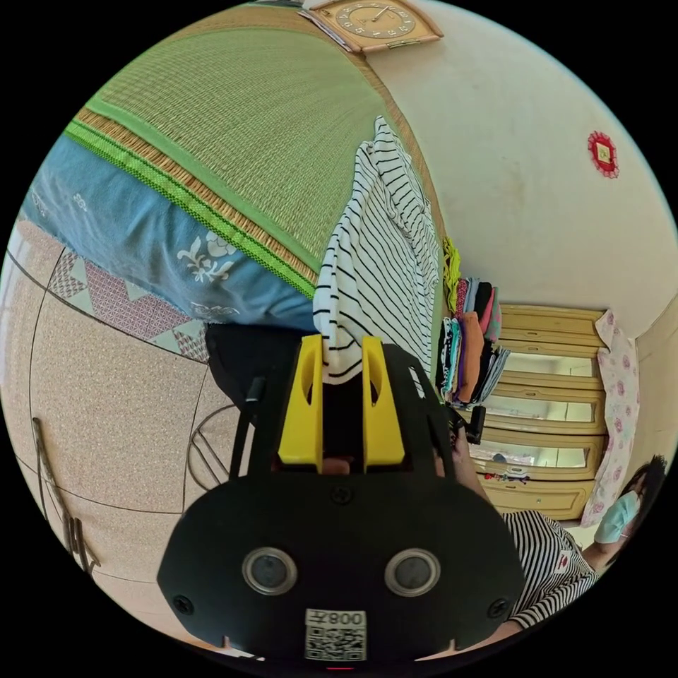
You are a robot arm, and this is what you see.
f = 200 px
Prompt: Find the distance between the point at (308, 183) and the camera. Round it. Write numbers in words.
Response: nineteen centimetres

Prompt: How far back is the point at (277, 313) relative to the point at (301, 269), as seen by the camera? Round it. Write numbers in words.
Response: six centimetres

Prompt: What's the spatial distance between the point at (301, 269) and the point at (308, 183)? Round it. Write numbers in words.
Response: twelve centimetres

Prompt: Distance of the point at (517, 375) relative to the point at (297, 204)? Round it. Write numbers in words.
Response: two hundred thirteen centimetres

Prompt: Say how far the point at (364, 183) is from the point at (277, 313). Round it. Write numbers in words.
Response: twenty-eight centimetres

